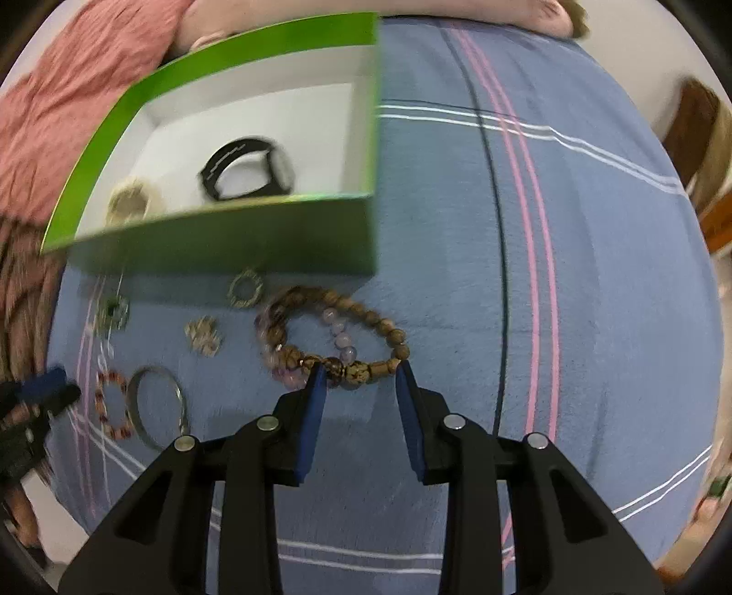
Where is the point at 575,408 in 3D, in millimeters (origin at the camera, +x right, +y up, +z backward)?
(130, -66, -125)

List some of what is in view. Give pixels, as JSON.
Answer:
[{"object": "pale purple bracelet", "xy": [341, 337]}, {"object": "small ring", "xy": [246, 289]}]

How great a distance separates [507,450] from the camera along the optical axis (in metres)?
0.065

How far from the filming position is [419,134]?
184 millimetres

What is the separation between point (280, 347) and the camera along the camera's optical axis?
0.149 m

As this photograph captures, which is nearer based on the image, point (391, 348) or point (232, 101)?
point (391, 348)

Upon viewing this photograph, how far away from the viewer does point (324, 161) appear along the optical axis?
0.180 metres

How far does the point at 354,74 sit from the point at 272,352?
24.7 centimetres

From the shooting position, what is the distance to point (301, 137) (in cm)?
18.9

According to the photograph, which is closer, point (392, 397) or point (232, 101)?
point (392, 397)

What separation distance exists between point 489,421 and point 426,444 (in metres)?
0.085

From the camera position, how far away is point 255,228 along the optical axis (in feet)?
0.354

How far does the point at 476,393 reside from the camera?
13.6 centimetres

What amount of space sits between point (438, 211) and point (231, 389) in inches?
6.51

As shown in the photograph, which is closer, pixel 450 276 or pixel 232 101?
pixel 450 276

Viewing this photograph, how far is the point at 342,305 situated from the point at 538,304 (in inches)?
4.54

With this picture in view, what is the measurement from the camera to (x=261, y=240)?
0.389 ft

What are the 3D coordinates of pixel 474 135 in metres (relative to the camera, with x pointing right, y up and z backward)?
(0.089, 0.128, -0.181)
